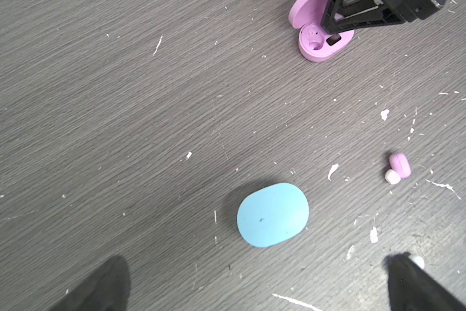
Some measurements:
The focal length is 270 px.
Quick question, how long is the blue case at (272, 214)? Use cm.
About 5.8 centimeters

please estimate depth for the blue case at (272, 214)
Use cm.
About 21.0 centimeters

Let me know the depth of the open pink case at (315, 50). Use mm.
About 265 millimeters

